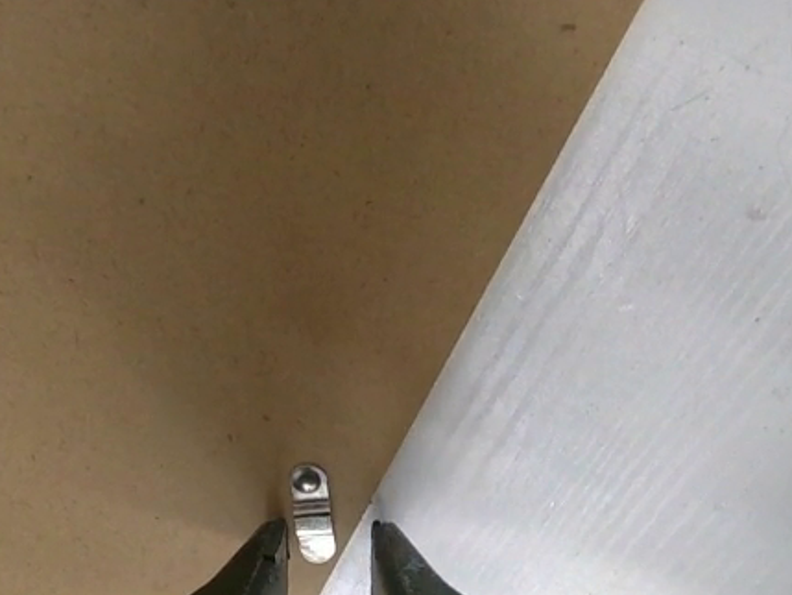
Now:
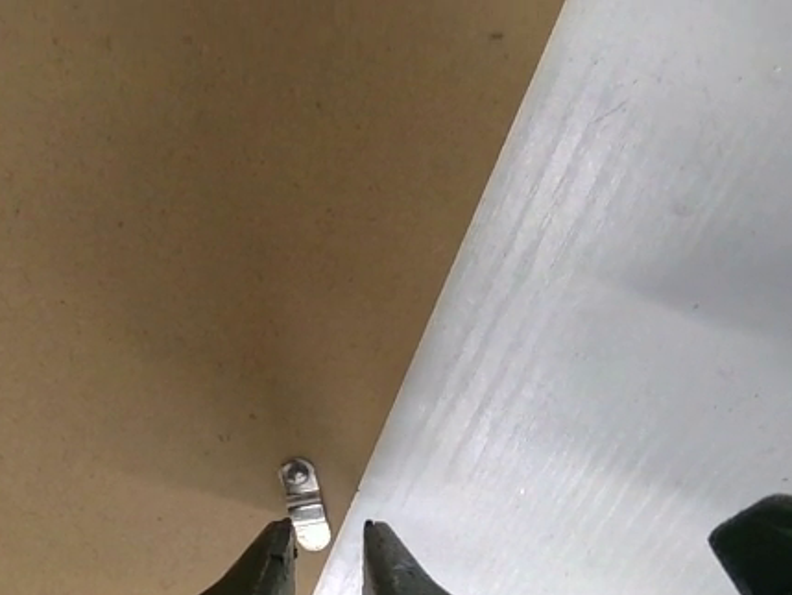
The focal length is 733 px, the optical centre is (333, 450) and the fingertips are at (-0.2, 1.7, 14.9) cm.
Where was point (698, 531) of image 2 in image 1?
[732, 557]
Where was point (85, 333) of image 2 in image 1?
[93, 315]
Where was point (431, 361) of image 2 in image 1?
[467, 362]
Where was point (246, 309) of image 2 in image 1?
[269, 302]
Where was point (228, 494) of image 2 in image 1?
[232, 497]
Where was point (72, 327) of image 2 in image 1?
[80, 308]
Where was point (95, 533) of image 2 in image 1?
[87, 528]
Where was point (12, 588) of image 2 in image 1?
out of view
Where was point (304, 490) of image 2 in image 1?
[314, 498]
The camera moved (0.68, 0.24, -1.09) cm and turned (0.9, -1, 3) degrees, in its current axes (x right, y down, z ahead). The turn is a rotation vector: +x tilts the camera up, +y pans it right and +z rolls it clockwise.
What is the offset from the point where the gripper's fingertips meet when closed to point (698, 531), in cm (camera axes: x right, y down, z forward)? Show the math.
Same point in image 1: (732, 557)
Lens distortion: small
Corrected for the turn = (732, 557) rotated by (-0.9, 1, -3) degrees = (755, 548)
Disparity in x = 755 - 698 = 57 px
Pixels from centre = 755 - 333 = 422 px
Depth = (focal length · move right - pixels from centre · move ahead) / disparity = (733 · 0.68 - 422 · (-1.09)) / 57 = (498.44 - (-459.98)) / 57 = 958.42 / 57 = 16.8 cm
Right of the camera = (x - centre x) · depth / focal length = (698 - 333) · 16.8 / 733 = 8.4 cm
Down from the camera = (y - centre y) · depth / focal length = (531 - 450) · 16.8 / 733 = 1.9 cm
From the fingertips = (right, down, depth) - fingertips = (8.4, 1.9, 16.8) - (-0.2, 1.7, 14.9) = (8.6, 0.2, 1.9) cm
Would closing now pinch that exact spot? no
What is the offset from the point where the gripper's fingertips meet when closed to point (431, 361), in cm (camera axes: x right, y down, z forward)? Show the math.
Same point in image 1: (467, 362)
Lens distortion: small
Corrected for the turn = (467, 362) rotated by (-0.9, 1, -3) degrees = (475, 366)
Disparity in x = 475 - 431 = 44 px
Pixels from centre = 475 - 333 = 142 px
Depth = (focal length · move right - pixels from centre · move ahead) / disparity = (733 · 0.68 - 142 · (-1.09)) / 44 = (498.44 - (-154.78)) / 44 = 653.22 / 44 = 14.8 cm
Right of the camera = (x - centre x) · depth / focal length = (431 - 333) · 14.8 / 733 = 2.0 cm
Down from the camera = (y - centre y) · depth / focal length = (361 - 450) · 14.8 / 733 = -1.8 cm
From the fingertips = (right, down, depth) - fingertips = (2.0, -1.8, 14.8) - (-0.2, 1.7, 14.9) = (2.2, -3.5, -0.1) cm
Would closing now pinch that exact spot? no
